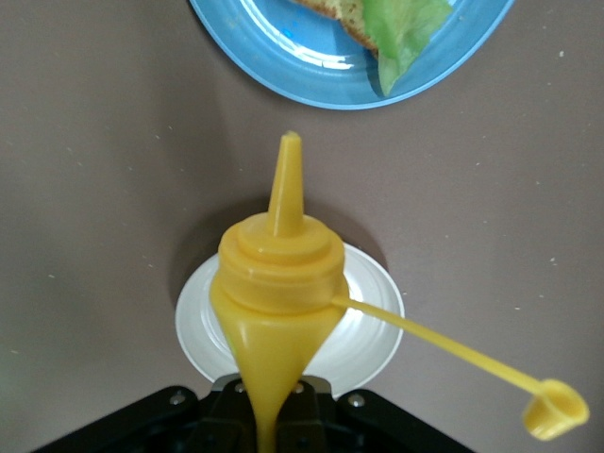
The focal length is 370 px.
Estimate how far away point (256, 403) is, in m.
0.108
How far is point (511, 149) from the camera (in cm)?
27.8
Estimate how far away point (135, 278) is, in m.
0.322
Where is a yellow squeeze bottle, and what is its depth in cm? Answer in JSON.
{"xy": [277, 282], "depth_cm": 10.0}
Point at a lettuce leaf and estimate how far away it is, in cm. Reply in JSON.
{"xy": [401, 25], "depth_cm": 21.4}
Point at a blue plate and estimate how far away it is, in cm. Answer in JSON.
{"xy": [296, 51], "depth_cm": 23.3}
